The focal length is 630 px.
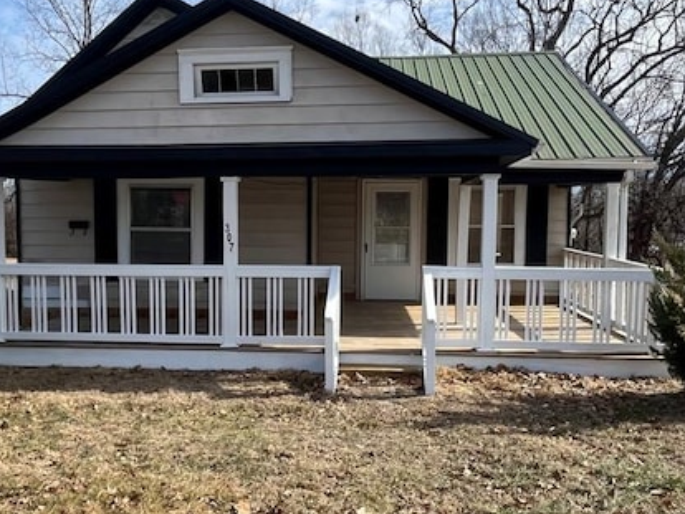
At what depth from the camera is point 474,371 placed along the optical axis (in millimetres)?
7232

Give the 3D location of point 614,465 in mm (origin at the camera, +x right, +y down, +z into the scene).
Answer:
(1982, 1523, 4638)

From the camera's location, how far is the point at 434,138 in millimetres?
7311

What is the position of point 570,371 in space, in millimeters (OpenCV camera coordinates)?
(2611, 1316, 7307)

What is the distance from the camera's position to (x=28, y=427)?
531cm

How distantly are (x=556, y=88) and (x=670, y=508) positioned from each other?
8688 mm

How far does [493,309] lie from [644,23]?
20423mm

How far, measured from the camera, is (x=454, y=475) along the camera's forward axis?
14.5ft

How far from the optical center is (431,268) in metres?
7.35

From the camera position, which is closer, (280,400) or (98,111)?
(280,400)

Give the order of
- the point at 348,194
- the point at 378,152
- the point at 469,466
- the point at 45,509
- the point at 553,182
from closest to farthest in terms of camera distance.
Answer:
the point at 45,509
the point at 469,466
the point at 378,152
the point at 553,182
the point at 348,194

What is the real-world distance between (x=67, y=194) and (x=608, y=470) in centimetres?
876

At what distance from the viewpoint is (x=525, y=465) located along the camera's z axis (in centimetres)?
461

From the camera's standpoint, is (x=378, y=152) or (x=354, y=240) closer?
(x=378, y=152)

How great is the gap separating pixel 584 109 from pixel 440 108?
4.18 metres

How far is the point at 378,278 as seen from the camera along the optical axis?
10899 mm

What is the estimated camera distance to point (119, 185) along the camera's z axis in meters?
9.53

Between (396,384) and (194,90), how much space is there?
420 cm

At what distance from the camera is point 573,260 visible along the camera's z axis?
10350 millimetres

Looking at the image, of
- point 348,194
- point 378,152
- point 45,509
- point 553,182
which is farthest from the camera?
point 348,194

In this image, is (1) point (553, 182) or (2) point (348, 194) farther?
(2) point (348, 194)

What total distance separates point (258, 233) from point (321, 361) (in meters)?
3.34

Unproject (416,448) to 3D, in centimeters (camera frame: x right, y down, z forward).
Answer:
(58, 152, 495)
